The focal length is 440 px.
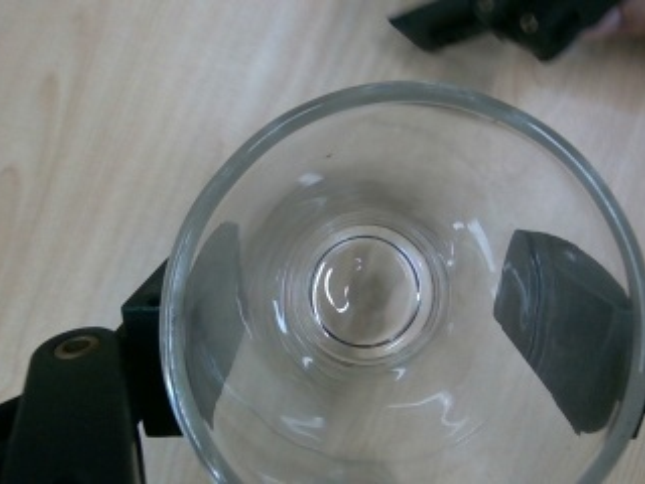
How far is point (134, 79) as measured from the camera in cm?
21.8

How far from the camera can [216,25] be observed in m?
0.217

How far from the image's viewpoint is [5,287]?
8.37 inches

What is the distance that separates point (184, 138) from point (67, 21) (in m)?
0.089

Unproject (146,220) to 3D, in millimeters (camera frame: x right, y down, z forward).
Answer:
(-84, -10, 210)

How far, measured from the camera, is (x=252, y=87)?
0.697 feet

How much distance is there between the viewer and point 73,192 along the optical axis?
8.45 inches

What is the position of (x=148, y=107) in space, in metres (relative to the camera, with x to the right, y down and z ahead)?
(-0.086, -0.066, 0.216)

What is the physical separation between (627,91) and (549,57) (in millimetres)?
74

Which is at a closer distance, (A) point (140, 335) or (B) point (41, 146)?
(A) point (140, 335)

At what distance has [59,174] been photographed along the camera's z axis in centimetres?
21.6

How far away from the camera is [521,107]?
20.1cm

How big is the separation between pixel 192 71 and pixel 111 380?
18.8 cm

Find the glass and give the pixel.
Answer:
(406, 293)

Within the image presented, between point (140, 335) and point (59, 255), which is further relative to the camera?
point (59, 255)

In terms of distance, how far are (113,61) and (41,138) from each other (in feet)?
0.172

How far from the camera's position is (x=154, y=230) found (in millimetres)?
209
